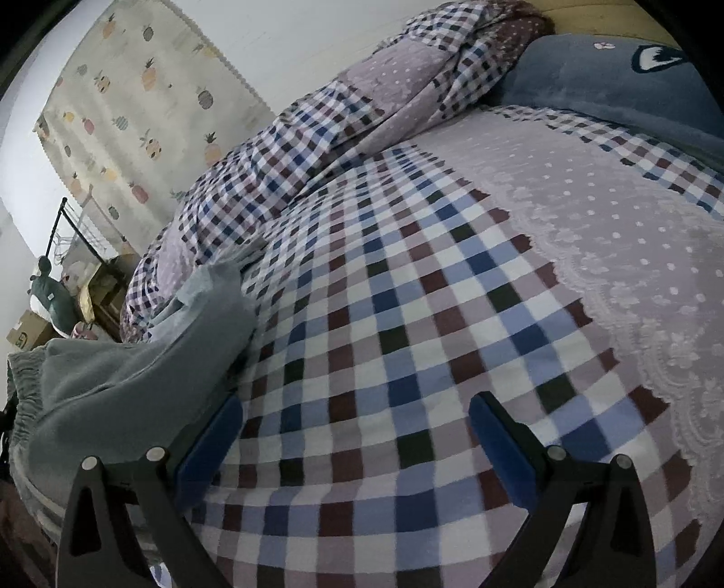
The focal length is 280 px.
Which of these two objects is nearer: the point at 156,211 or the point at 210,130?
the point at 210,130

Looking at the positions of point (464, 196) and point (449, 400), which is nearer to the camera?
point (449, 400)

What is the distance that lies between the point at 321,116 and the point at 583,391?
27.43 inches

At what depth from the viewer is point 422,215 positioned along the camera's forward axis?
32.1cm

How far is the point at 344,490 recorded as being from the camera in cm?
15.7

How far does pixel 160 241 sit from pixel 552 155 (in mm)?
1275

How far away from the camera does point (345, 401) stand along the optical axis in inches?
8.30

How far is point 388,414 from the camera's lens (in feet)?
0.62

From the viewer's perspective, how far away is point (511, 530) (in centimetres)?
8.5

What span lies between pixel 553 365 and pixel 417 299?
0.13 metres

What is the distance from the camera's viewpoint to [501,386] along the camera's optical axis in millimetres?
159

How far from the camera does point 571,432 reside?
0.339ft

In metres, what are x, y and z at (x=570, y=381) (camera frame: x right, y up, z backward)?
(0.129, -0.041, -0.129)

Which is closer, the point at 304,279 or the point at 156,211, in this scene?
the point at 304,279

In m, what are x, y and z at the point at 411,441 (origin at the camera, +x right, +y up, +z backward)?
(0.035, -0.083, -0.167)

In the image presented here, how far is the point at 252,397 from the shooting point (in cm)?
26.2

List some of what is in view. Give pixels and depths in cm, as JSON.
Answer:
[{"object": "checked bed cover", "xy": [407, 326], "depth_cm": 23.2}]

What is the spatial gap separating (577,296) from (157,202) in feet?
4.98
